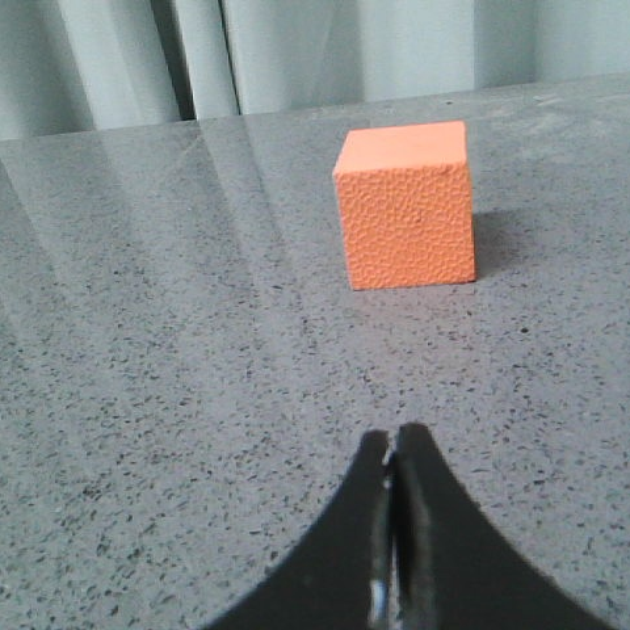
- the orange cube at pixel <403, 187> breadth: 5.8 centimeters
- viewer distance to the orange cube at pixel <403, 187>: 28.1 centimeters
